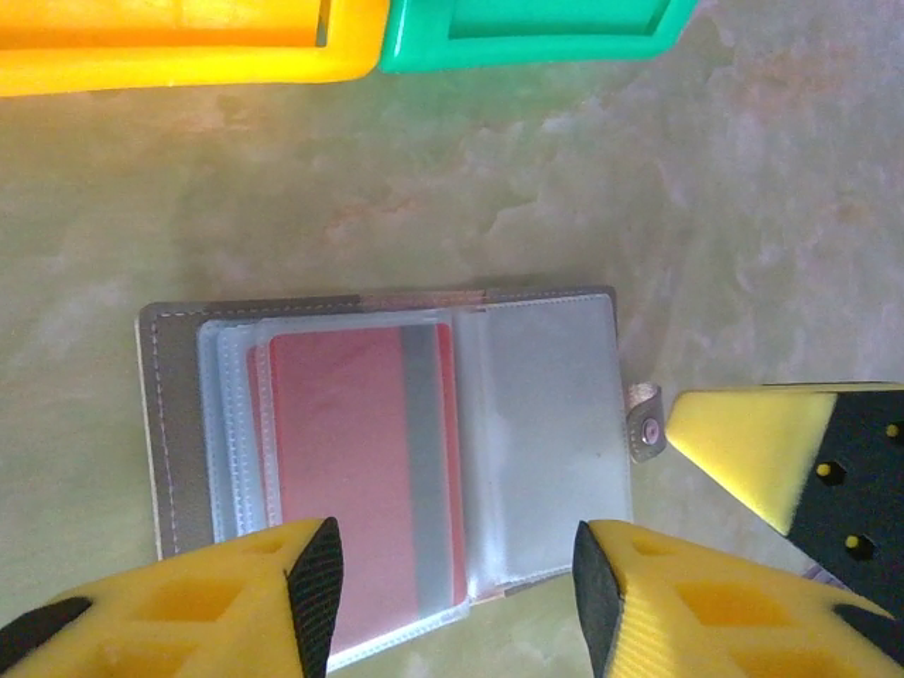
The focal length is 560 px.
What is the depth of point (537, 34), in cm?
16.0
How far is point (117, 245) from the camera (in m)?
0.133
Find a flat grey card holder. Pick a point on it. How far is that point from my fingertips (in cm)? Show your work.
Where the fingertips would meet: pixel (458, 512), depth ≈ 9.5 cm
Flat grey card holder: pixel (177, 424), depth ≈ 13.9 cm
Ahead = object depth − fingertip depth = 13.9 − 9.5 = 4.4 cm
Right of the fingertips ≈ -7.0 cm
Down from the fingertips ≈ -0.8 cm
Total distance = √(ahead² + right² + down²) = √(4.4² + (-7.0)² + (-0.8)²) = 8.3 cm
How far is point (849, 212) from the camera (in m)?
0.341
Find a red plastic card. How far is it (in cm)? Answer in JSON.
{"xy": [353, 466], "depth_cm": 15.1}
